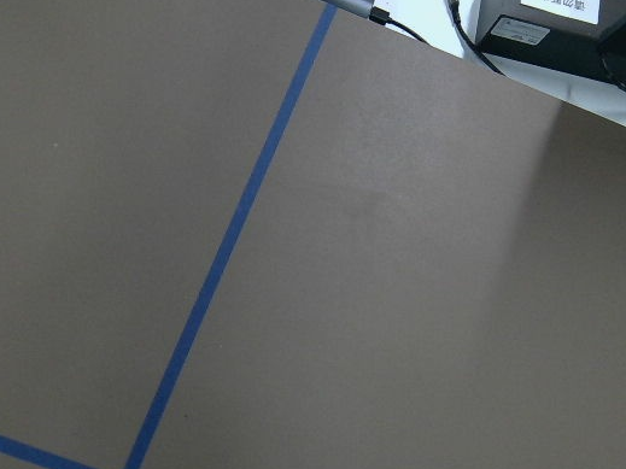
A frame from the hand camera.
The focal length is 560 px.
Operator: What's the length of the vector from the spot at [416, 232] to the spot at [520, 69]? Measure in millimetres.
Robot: Close to 265 mm.
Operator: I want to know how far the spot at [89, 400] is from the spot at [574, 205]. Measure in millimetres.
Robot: approx 403 mm
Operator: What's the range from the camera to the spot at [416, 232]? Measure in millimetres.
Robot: That's 438 mm.
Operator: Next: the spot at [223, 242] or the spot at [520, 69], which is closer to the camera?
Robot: I'd say the spot at [223, 242].
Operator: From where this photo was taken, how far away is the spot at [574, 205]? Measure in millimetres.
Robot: The camera is 455 mm from the spot at [574, 205].
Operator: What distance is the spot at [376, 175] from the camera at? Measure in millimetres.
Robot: Roughly 443 mm.
